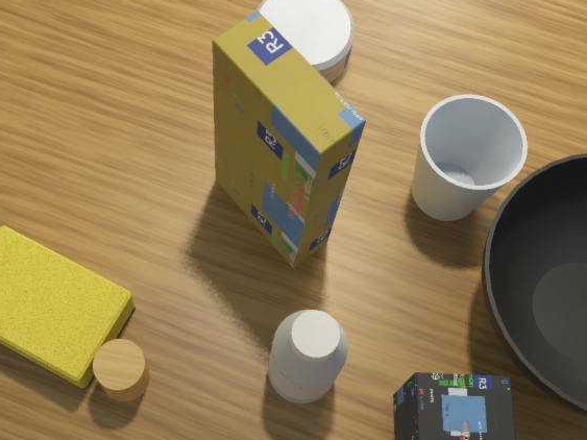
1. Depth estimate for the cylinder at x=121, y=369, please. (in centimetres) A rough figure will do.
56 centimetres
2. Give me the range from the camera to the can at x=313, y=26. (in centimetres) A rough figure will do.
69 centimetres
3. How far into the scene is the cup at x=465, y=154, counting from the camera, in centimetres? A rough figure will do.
67 centimetres
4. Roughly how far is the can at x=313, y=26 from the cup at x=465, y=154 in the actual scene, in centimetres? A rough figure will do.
16 centimetres
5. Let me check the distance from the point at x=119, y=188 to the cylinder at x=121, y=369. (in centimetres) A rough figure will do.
16 centimetres
